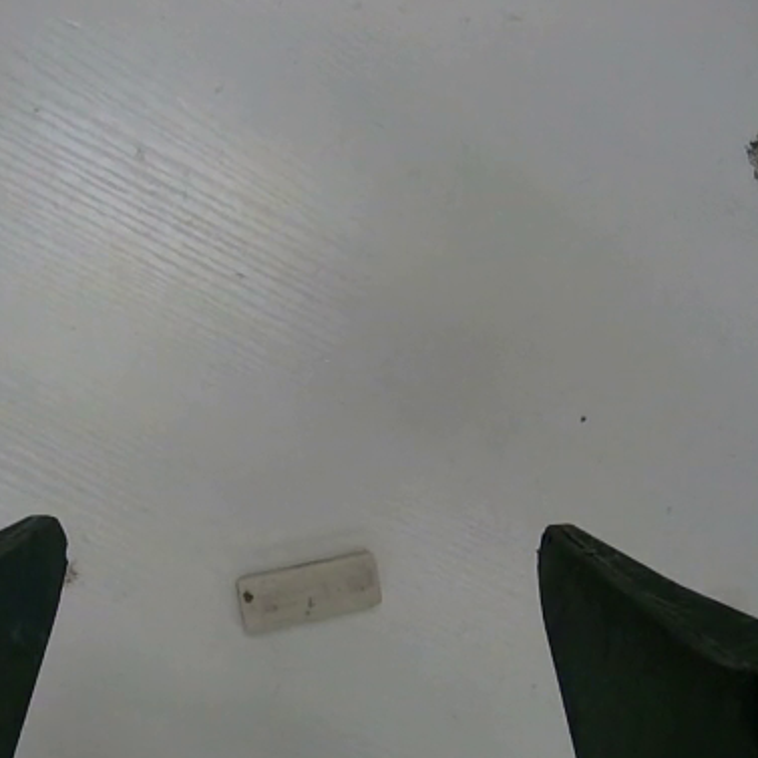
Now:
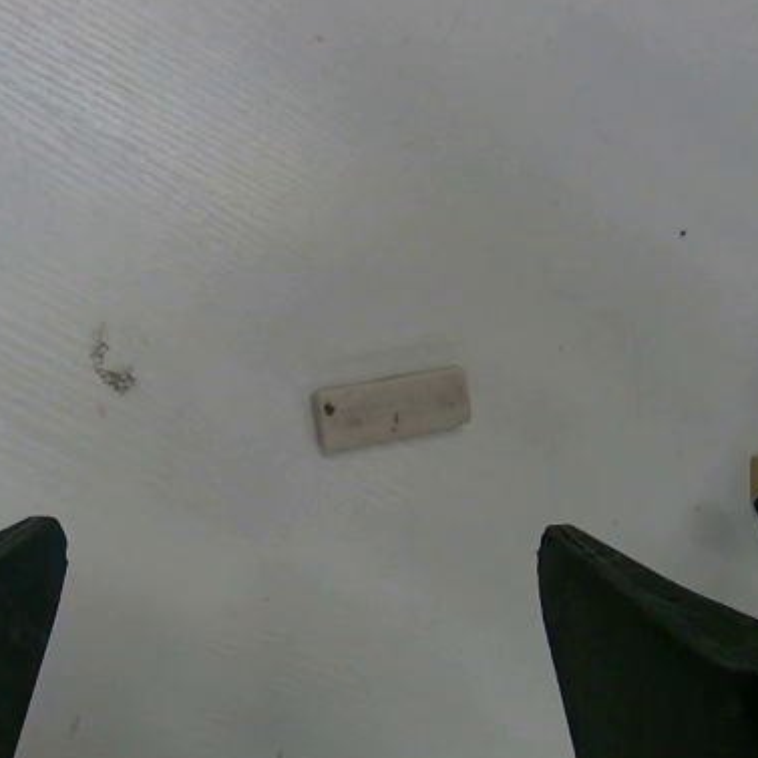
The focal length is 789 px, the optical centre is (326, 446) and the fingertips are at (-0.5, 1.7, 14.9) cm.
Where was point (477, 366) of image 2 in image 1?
[388, 549]
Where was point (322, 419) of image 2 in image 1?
[243, 604]
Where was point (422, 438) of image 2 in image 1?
[336, 618]
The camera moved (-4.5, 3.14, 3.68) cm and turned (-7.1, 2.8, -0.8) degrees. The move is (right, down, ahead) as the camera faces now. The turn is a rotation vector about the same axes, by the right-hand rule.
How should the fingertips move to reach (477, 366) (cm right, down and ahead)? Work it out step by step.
In image 1: (388, 549)
Lens distortion: small
With the camera's turn undone = (388, 549) rotated by (7.1, -2.8, 0.8) degrees = (348, 451)
Parallax in x = 348 - 477 = -129 px
Pixels from centre = 348 - 326 = 22 px
Depth = (focal length * move right - pixels from centre * move ahead) / parallax = (789 * (-4.5) - 22 * 3.68) / (-129) = (-3550.5 - 80.96) / (-129) = -3631.46 / (-129) = 28.2 cm
Right of the camera = (x - centre x) * depth / focal length = (477 - 326) * 28.2 / 789 = 5.4 cm
Down from the camera = (y - centre y) * depth / focal length = (366 - 446) * 28.2 / 789 = -2.9 cm
From the fingertips = (right, down, depth) - fingertips = (5.4, -2.9, 28.2) - (-0.5, 1.7, 14.9) = (5.9, -4.6, 13.3) cm
Between the fingers? no
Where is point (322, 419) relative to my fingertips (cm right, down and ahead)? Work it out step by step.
In image 1: (243, 604)
Lens distortion: small
With the camera's turn undone = (243, 604) rotated by (7.1, -2.8, 0.8) degrees = (204, 504)
Parallax in x = 204 - 322 = -118 px
Pixels from centre = 204 - 326 = -122 px
Depth = (focal length * move right - pixels from centre * move ahead) / parallax = (789 * (-4.5) - (-122) * 3.68) / (-118) = (-3550.5 - (-448.96)) / (-118) = -3101.54 / (-118) = 26.3 cm
Right of the camera = (x - centre x) * depth / focal length = (322 - 326) * 26.3 / 789 = -0.1 cm
Down from the camera = (y - centre y) * depth / focal length = (419 - 446) * 26.3 / 789 = -0.9 cm
From the fingertips = (right, down, depth) - fingertips = (-0.1, -0.9, 26.3) - (-0.5, 1.7, 14.9) = (0.4, -2.6, 11.4) cm
Between the fingers? no
